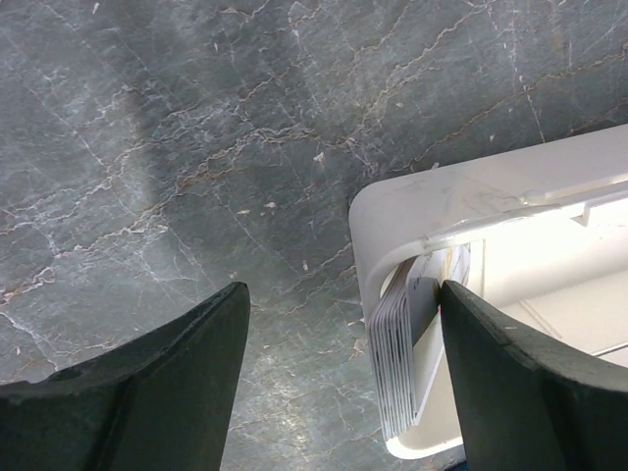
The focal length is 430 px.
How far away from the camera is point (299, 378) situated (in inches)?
8.38

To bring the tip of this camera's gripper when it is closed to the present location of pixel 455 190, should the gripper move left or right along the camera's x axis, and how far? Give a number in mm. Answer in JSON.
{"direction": "right", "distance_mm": 40}

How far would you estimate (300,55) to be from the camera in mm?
143

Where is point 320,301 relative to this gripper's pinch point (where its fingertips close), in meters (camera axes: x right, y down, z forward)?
(-0.007, 0.011, 0.044)

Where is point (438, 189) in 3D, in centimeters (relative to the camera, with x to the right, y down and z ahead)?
(4.5, -1.6, 14.9)

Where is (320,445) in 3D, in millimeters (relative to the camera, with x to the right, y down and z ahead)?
(4, 120, 241)

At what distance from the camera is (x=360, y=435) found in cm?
24.4

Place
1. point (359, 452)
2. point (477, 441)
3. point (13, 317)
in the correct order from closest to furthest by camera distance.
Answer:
point (477, 441)
point (13, 317)
point (359, 452)

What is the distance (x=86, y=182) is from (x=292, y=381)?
5.07 inches

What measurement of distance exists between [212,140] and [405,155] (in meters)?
0.073

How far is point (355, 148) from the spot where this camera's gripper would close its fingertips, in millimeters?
54

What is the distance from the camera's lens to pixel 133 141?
14.7 cm

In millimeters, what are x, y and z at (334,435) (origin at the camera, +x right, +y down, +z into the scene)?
(12, 113, 239)

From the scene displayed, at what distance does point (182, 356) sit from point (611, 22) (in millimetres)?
192

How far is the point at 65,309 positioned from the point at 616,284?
0.830 feet

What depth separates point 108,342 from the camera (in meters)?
0.183

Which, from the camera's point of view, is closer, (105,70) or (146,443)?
(146,443)

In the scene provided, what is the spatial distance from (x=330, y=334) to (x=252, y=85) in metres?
0.117

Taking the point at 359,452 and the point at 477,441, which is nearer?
the point at 477,441

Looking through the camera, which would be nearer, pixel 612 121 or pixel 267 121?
pixel 267 121

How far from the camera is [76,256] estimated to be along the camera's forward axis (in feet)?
0.533

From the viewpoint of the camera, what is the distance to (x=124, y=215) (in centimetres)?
15.8

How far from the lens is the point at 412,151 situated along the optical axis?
0.167 metres

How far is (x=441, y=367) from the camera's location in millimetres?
182

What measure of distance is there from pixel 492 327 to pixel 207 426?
0.073m

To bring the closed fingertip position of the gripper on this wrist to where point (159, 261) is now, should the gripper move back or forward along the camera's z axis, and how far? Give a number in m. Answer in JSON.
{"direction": "forward", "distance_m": 0.021}

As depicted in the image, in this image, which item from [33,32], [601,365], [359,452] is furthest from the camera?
[359,452]
